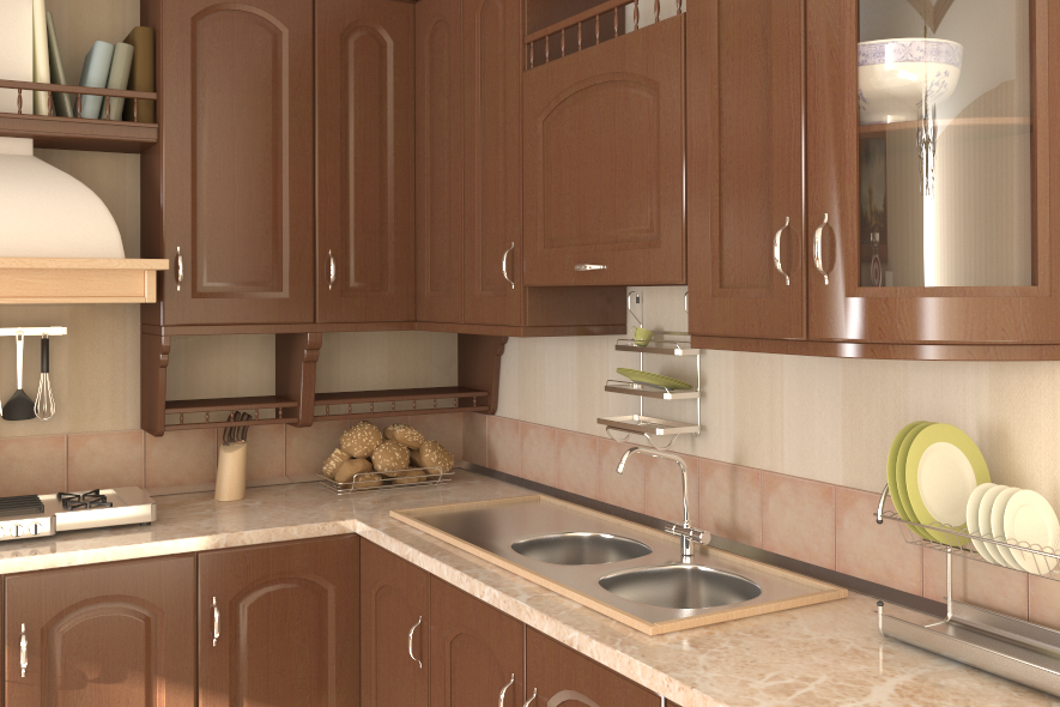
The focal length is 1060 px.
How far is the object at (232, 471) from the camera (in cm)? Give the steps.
Edge pixels: (232, 442), (229, 501)
Real size ≈ 16.2 cm
Apparent size = √((232 − 229)² + (501 − 442)²) = 59 px
Distance from the camera = focal length × real size / apparent size = 1060 × 16.2 / 59 = 291.1 cm
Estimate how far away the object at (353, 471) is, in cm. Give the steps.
Edge pixels: (334, 476), (377, 476)
Real size ≈ 12.2 cm
Apparent size = 377 − 334 = 43 px
Distance from the camera = focal length × real size / apparent size = 1060 × 12.2 / 43 = 300.7 cm
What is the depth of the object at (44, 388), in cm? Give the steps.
Edge pixels: (45, 336), (44, 420)
Real size ≈ 22.3 cm
Apparent size = √((45 − 44)² + (420 − 336)²) = 84 px
Distance from the camera = focal length × real size / apparent size = 1060 × 22.3 / 84 = 281.4 cm
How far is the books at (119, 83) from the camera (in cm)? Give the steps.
Edge pixels: (125, 43), (110, 119)
Real size ≈ 20.5 cm
Apparent size = √((125 − 110)² + (119 − 43)²) = 77 px
Distance from the camera = focal length × real size / apparent size = 1060 × 20.5 / 77 = 282.2 cm
